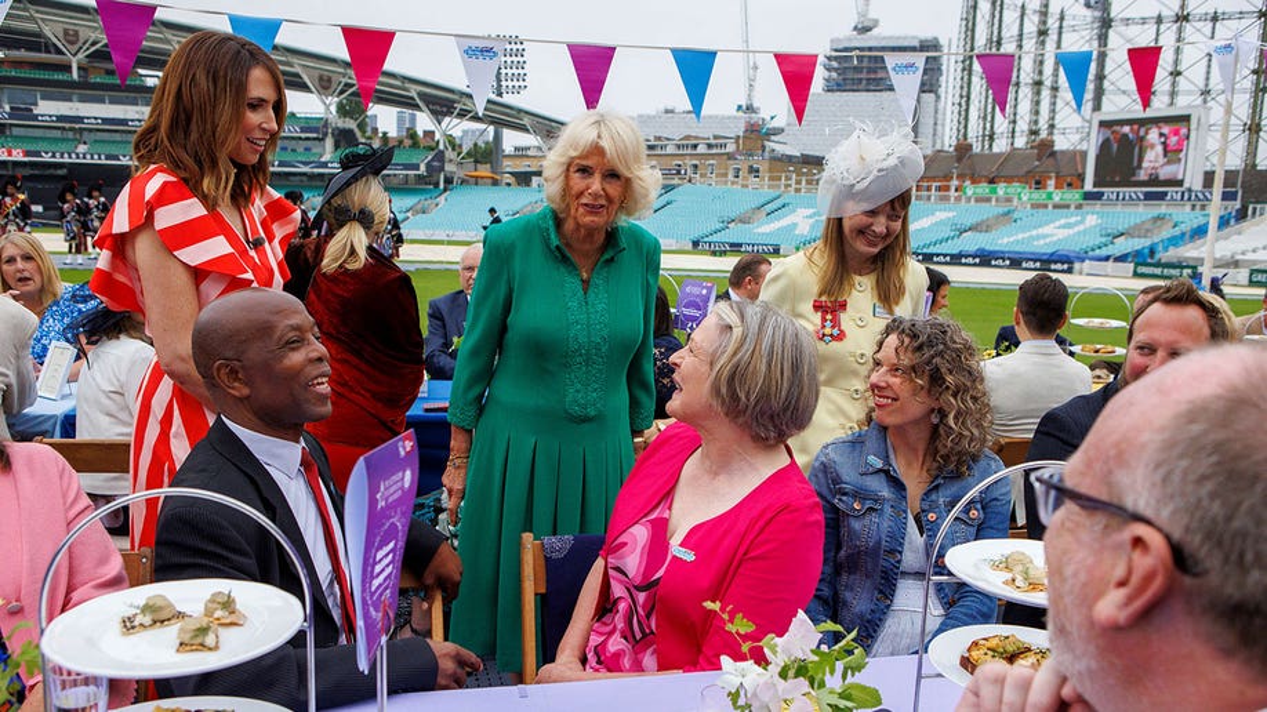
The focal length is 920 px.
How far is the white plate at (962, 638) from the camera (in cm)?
169.2
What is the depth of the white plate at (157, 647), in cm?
120.9
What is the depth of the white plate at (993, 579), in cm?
162.8
